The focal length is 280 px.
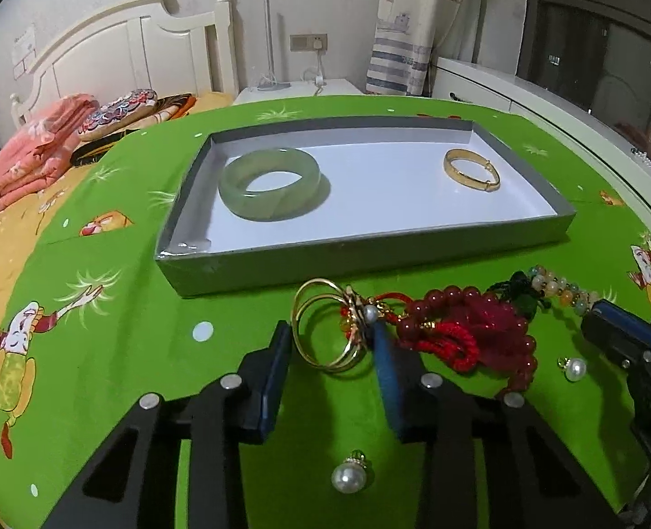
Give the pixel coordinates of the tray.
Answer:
(560, 222)

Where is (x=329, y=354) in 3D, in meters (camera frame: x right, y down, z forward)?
(0.002, 0.043, 0.129)

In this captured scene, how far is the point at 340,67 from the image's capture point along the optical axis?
1118 mm

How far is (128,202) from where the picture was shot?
219mm

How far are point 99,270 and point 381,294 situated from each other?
0.668ft

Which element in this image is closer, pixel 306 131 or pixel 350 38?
pixel 306 131

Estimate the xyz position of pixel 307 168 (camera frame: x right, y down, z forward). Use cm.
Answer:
(-1.4, -7.2, 20.3)

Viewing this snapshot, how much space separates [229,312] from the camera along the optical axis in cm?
14.5

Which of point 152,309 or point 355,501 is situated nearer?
point 355,501

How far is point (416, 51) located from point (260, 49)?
0.74 meters

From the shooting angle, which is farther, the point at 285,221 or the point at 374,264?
the point at 285,221

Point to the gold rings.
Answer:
(329, 325)

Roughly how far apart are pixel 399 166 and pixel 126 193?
0.895ft

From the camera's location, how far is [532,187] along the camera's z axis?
0.20m

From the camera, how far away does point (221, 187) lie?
0.633ft

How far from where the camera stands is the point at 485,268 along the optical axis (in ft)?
0.52

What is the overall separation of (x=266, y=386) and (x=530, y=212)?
9.66 inches

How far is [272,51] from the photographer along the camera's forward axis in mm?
1010

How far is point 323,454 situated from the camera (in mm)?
98
